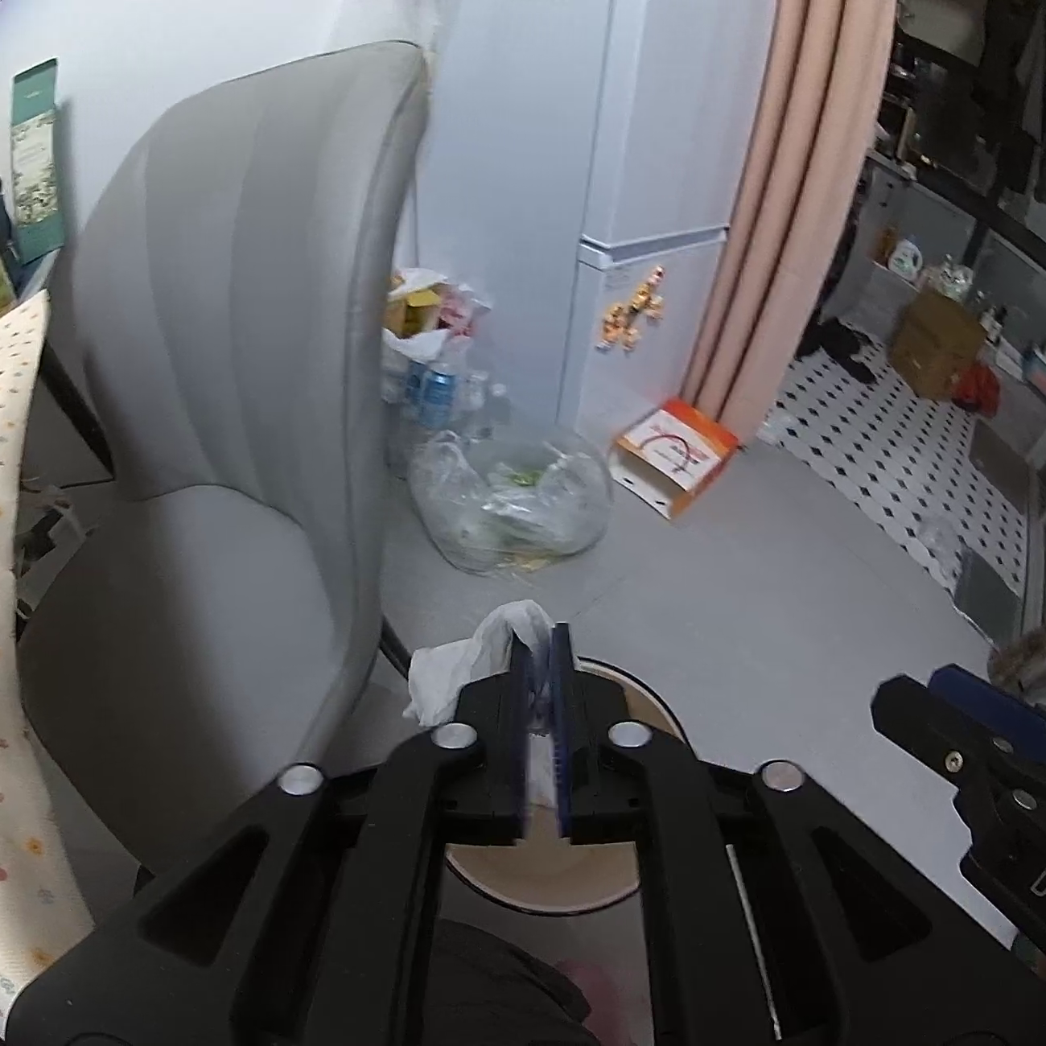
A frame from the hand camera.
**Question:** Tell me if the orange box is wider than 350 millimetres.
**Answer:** No.

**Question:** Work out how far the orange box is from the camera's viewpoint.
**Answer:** ~1101 millimetres.

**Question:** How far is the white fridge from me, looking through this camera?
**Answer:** ~603 millimetres.

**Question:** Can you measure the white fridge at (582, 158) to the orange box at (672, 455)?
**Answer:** ~684 millimetres.

